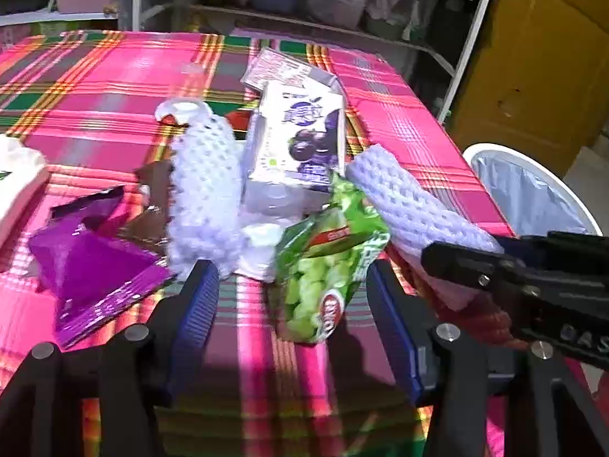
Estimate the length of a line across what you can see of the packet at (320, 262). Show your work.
True size ≈ 7.1 cm
Edges: (278, 331), (363, 193)
Size in the image = √((363 - 278)² + (331 - 193)²) = 162 px
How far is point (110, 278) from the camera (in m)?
0.126
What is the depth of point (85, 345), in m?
0.113
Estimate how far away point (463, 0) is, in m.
1.110
